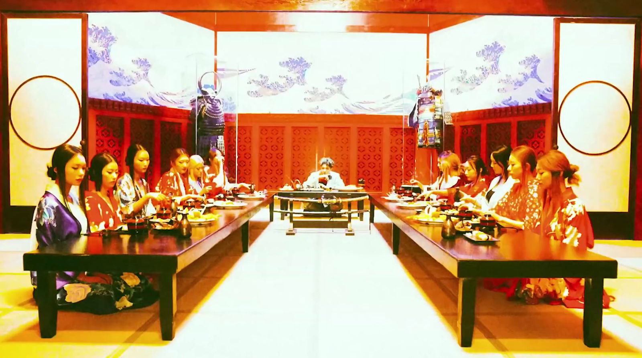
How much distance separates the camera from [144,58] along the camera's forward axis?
8.16 meters

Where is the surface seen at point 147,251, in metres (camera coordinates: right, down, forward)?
(-0.86, 0.36, 2.24)

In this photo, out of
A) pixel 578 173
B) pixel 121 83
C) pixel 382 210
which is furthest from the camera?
pixel 121 83

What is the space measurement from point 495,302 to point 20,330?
2.85 metres

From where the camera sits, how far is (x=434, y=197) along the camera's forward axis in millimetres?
5434

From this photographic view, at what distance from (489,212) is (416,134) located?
20.7 ft

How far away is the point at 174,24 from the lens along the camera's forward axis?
8484 millimetres

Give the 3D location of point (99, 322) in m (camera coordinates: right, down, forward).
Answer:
(-1.26, 0.82, 2.58)

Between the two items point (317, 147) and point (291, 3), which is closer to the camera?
point (291, 3)

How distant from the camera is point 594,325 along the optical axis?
228 cm

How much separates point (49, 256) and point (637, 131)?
646 cm

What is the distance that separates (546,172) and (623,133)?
380 centimetres

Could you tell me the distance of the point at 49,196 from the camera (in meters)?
2.70

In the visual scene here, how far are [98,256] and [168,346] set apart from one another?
1.86 feet

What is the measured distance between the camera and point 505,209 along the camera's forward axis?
3.69 meters

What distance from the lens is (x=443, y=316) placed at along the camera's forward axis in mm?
2768

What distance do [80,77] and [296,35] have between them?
487 centimetres

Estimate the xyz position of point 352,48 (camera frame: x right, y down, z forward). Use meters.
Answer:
(0.65, -2.74, 9.45)

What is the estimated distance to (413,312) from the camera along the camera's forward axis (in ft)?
9.34

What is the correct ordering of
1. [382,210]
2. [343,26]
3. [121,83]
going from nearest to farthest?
[382,210] → [121,83] → [343,26]

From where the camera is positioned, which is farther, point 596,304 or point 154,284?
point 154,284

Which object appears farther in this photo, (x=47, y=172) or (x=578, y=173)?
(x=578, y=173)

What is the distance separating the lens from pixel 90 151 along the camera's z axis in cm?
650
